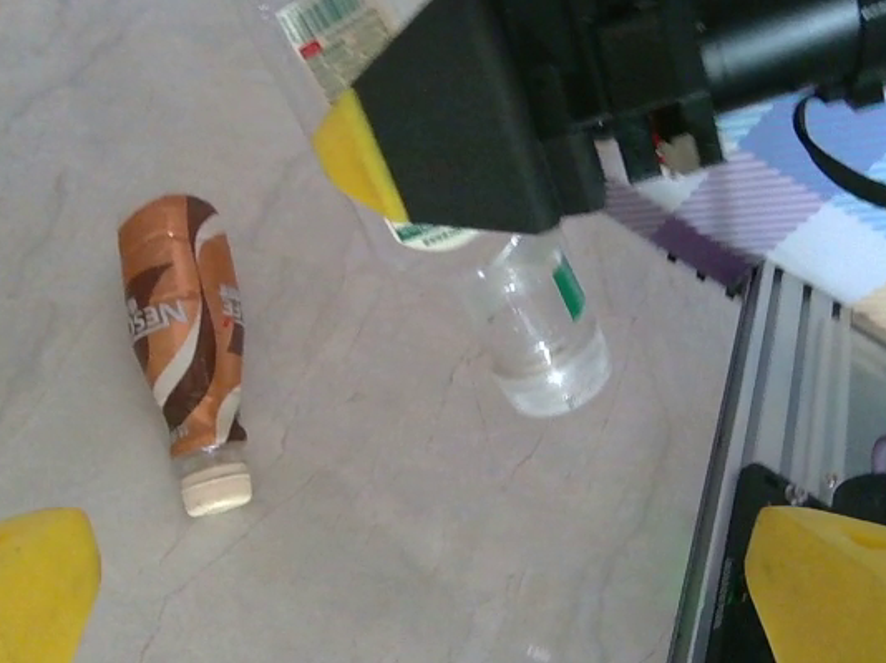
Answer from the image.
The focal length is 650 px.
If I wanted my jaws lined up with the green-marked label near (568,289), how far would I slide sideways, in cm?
right 4.9 centimetres

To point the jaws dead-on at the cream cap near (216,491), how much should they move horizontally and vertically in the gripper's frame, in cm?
left 9.5 centimetres, down 14.5 centimetres

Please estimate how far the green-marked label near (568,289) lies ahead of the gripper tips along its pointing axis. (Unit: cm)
about 12.6 centimetres

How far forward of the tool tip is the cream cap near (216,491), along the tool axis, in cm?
about 16.8 centimetres

